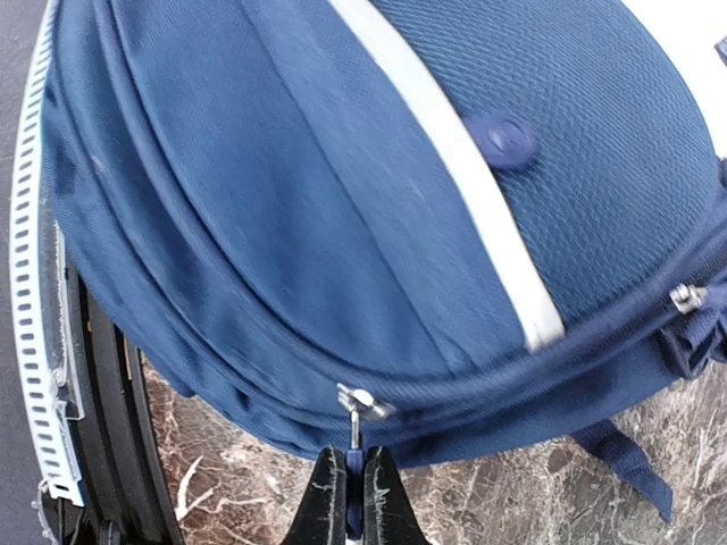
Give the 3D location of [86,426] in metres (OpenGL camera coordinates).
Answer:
(-0.182, -0.105, -0.209)

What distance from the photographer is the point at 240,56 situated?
101 millimetres

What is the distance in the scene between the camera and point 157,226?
11.0cm

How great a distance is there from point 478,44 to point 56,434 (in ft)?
1.085

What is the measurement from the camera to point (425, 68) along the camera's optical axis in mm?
90

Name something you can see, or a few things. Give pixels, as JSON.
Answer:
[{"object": "zipper slider", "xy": [359, 400]}]

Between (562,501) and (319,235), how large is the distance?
218mm

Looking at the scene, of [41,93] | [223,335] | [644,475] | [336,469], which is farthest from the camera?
[41,93]

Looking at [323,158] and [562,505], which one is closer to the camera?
[323,158]

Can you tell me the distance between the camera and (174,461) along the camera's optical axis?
0.669 ft

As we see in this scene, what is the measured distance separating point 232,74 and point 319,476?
11.0 centimetres

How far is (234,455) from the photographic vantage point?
201mm

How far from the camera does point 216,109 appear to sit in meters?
0.102

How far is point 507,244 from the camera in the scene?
8.5 centimetres

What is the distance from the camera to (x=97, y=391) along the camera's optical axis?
0.213 metres

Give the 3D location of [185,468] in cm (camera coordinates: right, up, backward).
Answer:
(-10.3, -12.0, -20.3)

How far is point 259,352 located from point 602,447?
0.674ft

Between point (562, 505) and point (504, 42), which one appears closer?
point (504, 42)
